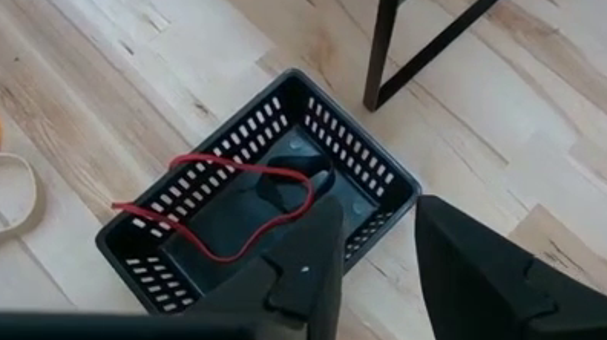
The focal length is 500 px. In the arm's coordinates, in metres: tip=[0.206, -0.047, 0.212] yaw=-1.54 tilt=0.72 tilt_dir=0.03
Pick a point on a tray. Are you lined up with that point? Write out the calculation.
Tray: pixel (356, 164)
Where the gripper would land if lowered straight down: (352, 281)
Offset right in the image ≈ 0.003 m
Offset up in the image ≈ 0.072 m
Image right, in the arm's axes = (cos(yaw), sin(yaw)) = (cos(-1.54), sin(-1.54)) = (0.031, -1.000)
Image up, in the arm's axes = (-sin(yaw), cos(yaw)) = (1.000, 0.031)
Move = offset right × image right + offset up × image up = 0.003 × (0.031, -1.000) + 0.072 × (1.000, 0.031) = (0.072, -0.001) m
New position = tip + move = (0.206, -0.047) + (0.072, -0.001) = (0.278, -0.048) m
Length of the move = √(0.072² + (-0.001)²) = 0.072 m
Lined up (within 0.02 m)? 0.072 ≥ 0.02, so no
